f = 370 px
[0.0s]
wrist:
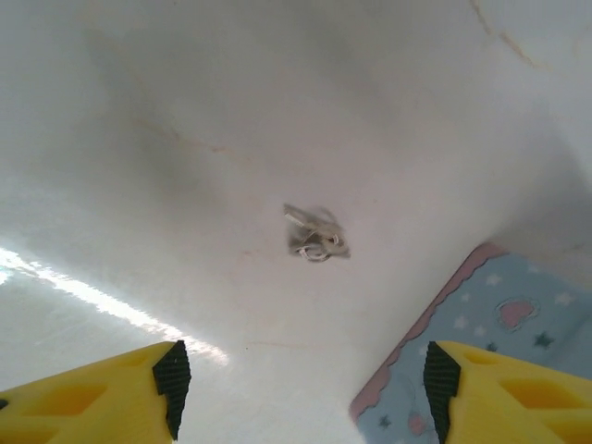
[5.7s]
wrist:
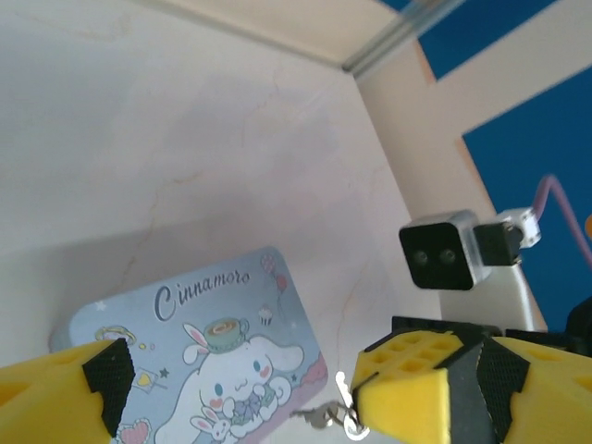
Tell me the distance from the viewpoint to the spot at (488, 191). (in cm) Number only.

62.6

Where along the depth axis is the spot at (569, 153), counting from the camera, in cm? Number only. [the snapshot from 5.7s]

54.5

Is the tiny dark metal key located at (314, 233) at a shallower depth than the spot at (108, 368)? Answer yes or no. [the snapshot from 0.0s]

No

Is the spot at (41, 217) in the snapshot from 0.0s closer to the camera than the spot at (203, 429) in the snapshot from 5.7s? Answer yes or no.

Yes

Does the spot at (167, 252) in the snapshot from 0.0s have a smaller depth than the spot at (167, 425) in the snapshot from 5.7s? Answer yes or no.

Yes

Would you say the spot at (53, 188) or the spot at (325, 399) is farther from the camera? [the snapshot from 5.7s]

spot at (325, 399)

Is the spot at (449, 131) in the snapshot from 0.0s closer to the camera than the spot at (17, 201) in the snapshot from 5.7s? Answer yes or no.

Yes

